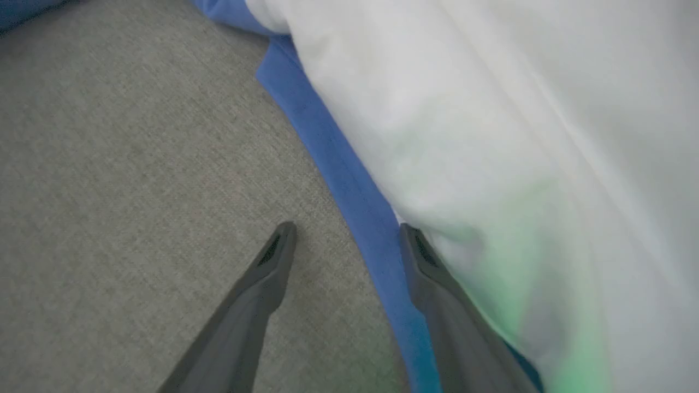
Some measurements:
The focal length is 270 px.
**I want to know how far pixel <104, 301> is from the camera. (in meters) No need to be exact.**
approx. 0.10 meters

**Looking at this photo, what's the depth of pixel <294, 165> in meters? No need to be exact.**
approx. 0.11 meters

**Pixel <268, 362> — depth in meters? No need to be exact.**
approx. 0.09 meters

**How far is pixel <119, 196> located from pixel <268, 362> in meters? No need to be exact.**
approx. 0.08 meters

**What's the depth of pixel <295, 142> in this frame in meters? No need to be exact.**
approx. 0.11 meters

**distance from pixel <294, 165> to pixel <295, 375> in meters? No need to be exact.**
approx. 0.08 meters

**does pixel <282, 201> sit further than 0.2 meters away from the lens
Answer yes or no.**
no

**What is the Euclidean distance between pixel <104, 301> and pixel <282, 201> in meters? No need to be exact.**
approx. 0.07 meters

